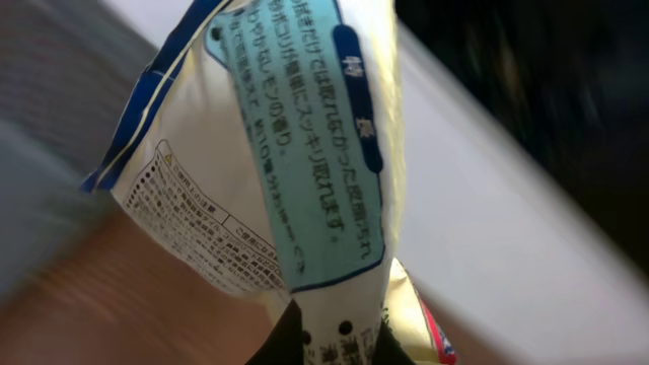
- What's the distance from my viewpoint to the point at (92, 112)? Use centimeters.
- Approximately 36.3 centimeters.
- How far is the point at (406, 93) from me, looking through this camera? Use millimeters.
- Approximately 494 millimeters.
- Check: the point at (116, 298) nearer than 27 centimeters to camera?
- No.
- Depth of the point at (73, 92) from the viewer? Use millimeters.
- Approximately 354 millimeters.
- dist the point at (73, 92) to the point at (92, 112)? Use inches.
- Approximately 1.0 inches.
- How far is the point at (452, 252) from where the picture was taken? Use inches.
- Approximately 27.9 inches.
